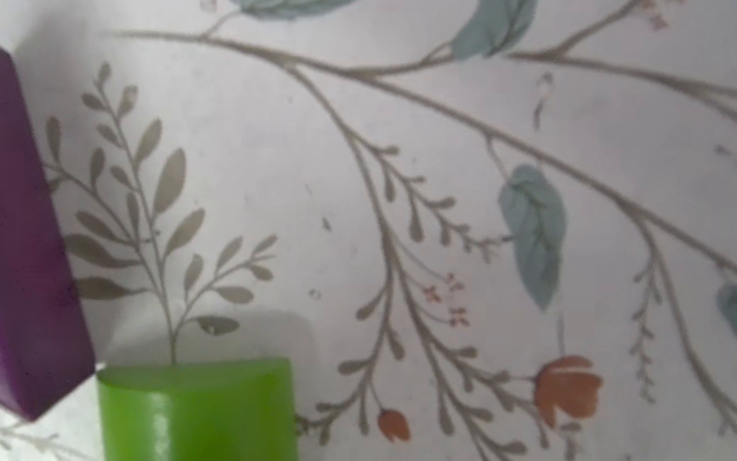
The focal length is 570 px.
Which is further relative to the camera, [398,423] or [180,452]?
[398,423]

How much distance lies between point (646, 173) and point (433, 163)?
1.41 inches

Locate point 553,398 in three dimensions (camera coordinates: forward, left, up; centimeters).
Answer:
(11.1, -3.1, -2.8)

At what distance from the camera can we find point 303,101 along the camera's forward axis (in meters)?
0.104

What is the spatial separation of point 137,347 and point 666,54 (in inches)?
4.08

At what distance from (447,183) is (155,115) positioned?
2.11 inches

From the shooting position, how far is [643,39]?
112mm

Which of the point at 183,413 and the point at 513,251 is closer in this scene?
the point at 183,413

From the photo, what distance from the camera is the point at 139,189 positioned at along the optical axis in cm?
9.9

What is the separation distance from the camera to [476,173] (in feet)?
0.356

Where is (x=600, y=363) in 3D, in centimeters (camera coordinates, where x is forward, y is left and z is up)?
(11.2, -3.9, -2.2)

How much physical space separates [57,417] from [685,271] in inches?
4.56

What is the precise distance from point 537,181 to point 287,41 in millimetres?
49

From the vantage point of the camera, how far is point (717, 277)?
0.375 feet

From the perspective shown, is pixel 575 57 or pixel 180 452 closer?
pixel 180 452

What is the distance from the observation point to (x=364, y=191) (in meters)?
0.106

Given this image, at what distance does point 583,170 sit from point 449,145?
2.3 centimetres

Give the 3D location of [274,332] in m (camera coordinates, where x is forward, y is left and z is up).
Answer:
(0.103, 0.018, -0.018)

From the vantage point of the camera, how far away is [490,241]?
0.109 meters

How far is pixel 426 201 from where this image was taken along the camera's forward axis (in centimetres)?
10.7

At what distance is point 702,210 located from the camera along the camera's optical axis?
114mm
